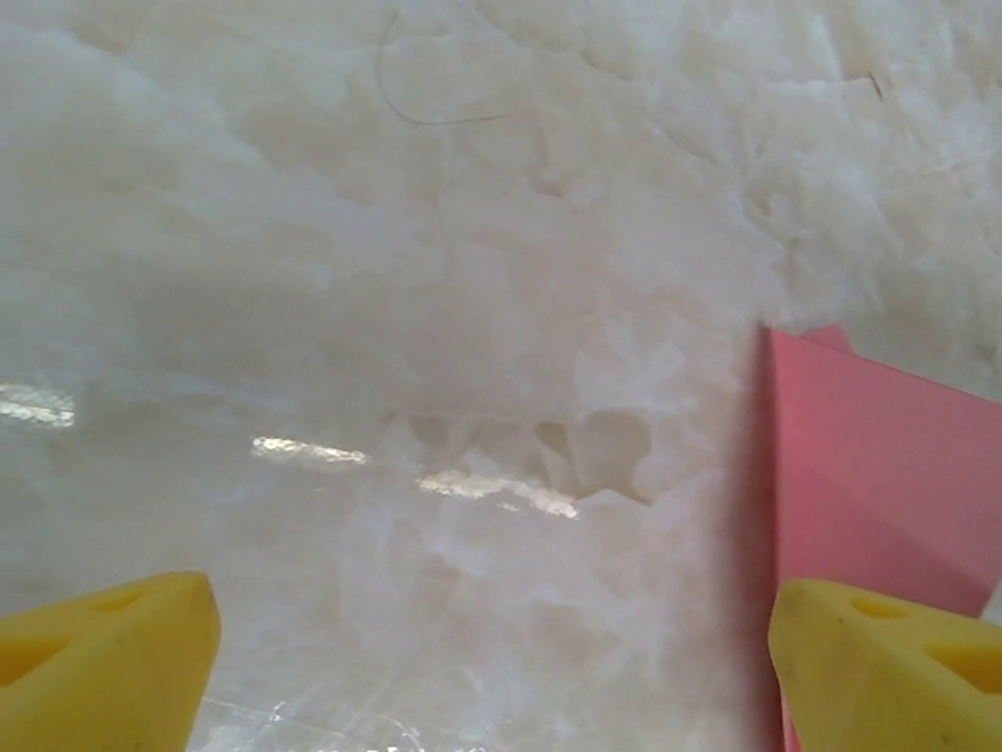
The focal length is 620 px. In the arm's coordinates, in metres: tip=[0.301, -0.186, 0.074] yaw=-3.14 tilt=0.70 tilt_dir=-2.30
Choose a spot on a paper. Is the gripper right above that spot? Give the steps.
Paper: at (888, 455)
Spot straight below the gripper: (368, 534)
Offset right in the image ≈ 0.167 m
Offset up in the image ≈ 0.016 m
Image right, in the arm's axes = (cos(yaw), sin(yaw)) = (cos(-3.14), sin(-3.14)) = (-1.000, -0.002)
Image up, in the arm's axes = (-sin(yaw), cos(yaw)) = (0.002, -1.000)
Move = offset right × image right + offset up × image up = 0.167 × (-1.000, -0.002) + 0.016 × (0.002, -1.000) = (-0.167, -0.016) m
Goal = tip + move = (0.301, -0.186) + (-0.167, -0.016) = (0.134, -0.202) m
Distance to move = √((-0.167)² + (-0.016)²) = 0.168 m
Lined up (within 0.02 m)? 0.168 ≥ 0.02, so no
